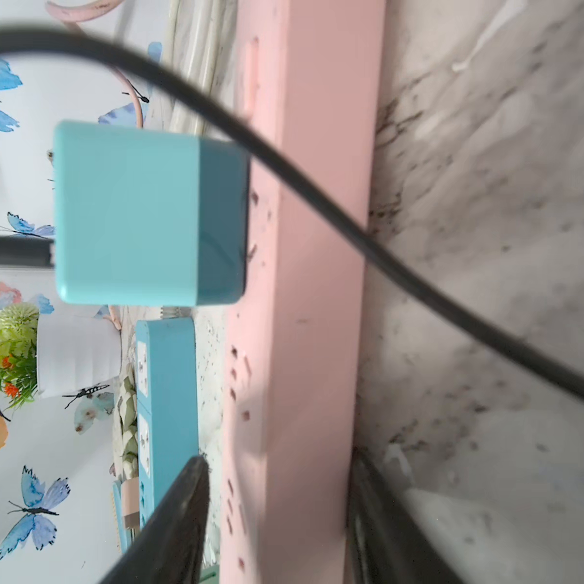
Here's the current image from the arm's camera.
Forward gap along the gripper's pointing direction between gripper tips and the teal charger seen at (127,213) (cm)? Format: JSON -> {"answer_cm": 1.0}
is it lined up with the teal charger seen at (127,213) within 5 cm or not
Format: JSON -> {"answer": false}
